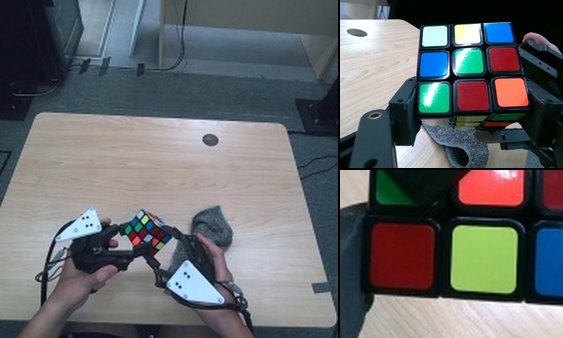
Q1. Work out how far the cube at pixel (519, 172) is from the camera's viewpoint. Tell me briefly.
A1. Around 8.5 centimeters.

Q2. Work out how far the spot at (532, 287) is from the camera's viewpoint. Tell me briefly.
A2. Around 9.5 centimeters.

Q3. Work out how far the spot at (560, 273) is from the camera's viewpoint. Tell me briefly.
A3. Around 8.2 centimeters.

Q4. Work out how far the spot at (437, 259) is from the camera's viewpoint. Tell me briefly.
A4. Around 9.5 centimeters.

Q5. Work out how far the spot at (551, 314) is from the camera's viewpoint. Tell me briefly.
A5. Around 42.0 centimeters.

Q6. Work out how far the spot at (487, 326) is from the camera's viewpoint. Tell me briefly.
A6. Around 34.2 centimeters.

